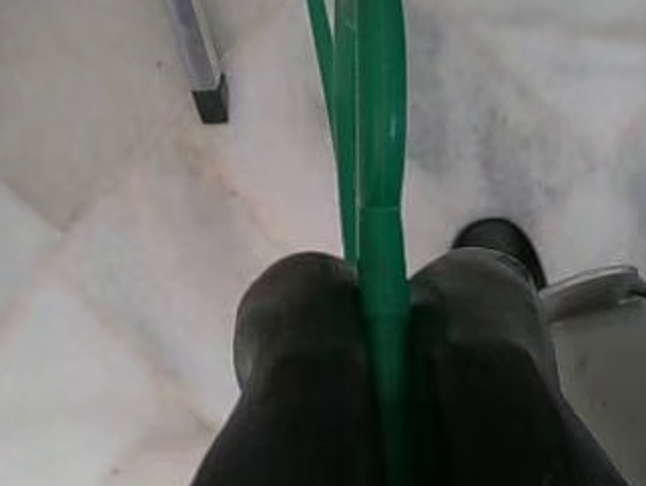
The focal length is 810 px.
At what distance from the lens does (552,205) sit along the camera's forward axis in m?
0.601

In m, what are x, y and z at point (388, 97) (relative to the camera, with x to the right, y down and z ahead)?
(0.007, -0.015, 0.087)

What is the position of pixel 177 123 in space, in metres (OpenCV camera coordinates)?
(-0.112, -0.091, 0.624)

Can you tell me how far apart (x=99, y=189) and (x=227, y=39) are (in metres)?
0.153

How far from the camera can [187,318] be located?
0.629m

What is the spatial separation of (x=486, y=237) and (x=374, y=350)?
52.7 centimetres

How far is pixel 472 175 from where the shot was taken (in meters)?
0.606

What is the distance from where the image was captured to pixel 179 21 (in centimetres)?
54.1

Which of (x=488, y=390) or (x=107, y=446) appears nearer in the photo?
(x=488, y=390)

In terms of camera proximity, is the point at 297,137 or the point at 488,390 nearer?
the point at 488,390

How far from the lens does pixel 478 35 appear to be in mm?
604

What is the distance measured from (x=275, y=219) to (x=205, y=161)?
7.0cm

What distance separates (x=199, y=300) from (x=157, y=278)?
0.037 metres

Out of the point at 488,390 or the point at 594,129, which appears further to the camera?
the point at 594,129

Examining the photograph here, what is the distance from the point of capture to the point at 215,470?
6.4cm

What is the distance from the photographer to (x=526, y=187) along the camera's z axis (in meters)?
0.602

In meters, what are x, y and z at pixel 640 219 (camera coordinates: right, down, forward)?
(0.235, -0.016, 0.596)

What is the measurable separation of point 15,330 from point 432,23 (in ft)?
1.326

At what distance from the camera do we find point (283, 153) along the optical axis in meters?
0.617

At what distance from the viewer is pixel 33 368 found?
0.642 meters

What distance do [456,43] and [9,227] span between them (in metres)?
0.376
